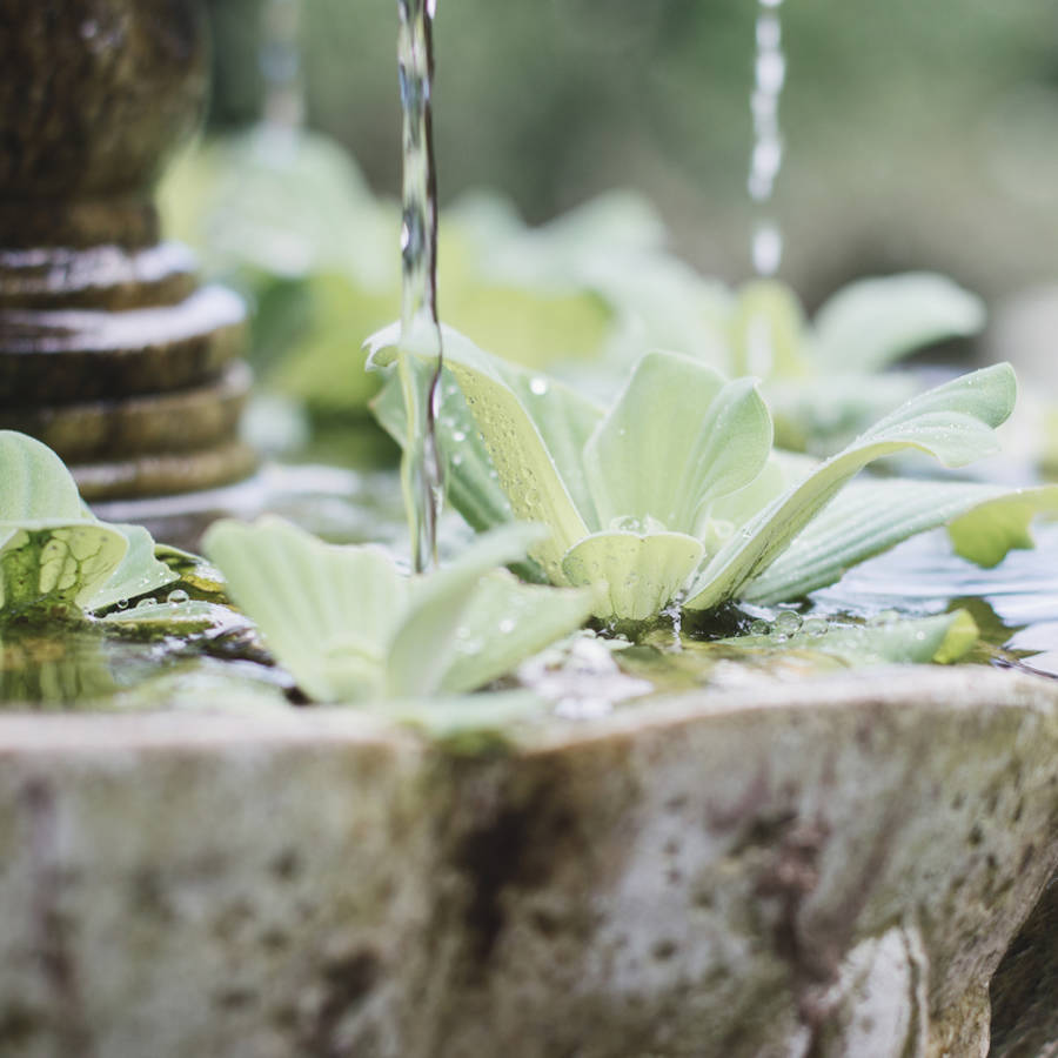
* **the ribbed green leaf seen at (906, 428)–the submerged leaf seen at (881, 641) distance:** 6.4 centimetres
